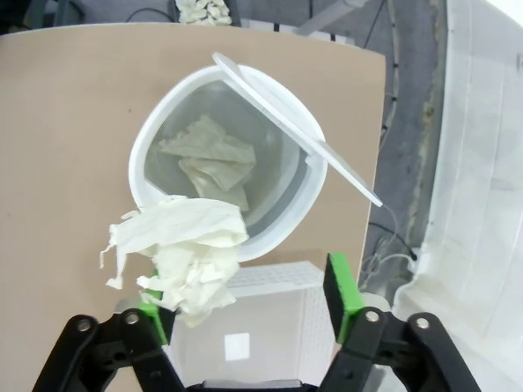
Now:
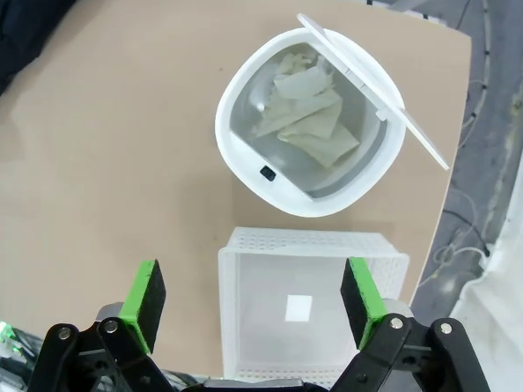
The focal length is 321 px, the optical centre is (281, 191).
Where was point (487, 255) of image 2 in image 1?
[414, 259]
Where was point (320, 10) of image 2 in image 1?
[228, 41]
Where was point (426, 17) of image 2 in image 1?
[333, 37]
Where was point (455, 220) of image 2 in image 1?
[377, 230]
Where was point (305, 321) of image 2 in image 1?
[245, 357]
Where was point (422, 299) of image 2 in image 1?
hidden
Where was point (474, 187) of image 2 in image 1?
[392, 196]
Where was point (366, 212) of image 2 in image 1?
[292, 243]
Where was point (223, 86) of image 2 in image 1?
[133, 129]
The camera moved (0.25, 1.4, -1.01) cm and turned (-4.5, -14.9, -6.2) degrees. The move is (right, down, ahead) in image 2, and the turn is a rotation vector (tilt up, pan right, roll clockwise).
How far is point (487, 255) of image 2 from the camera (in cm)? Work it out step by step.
Same point in image 1: (414, 259)
Lens distortion: too large to triangulate
Depth ~ 139.9 cm
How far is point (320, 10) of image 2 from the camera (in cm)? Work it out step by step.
Same point in image 1: (228, 41)
Lens distortion: too large to triangulate
Depth ~ 31.5 cm
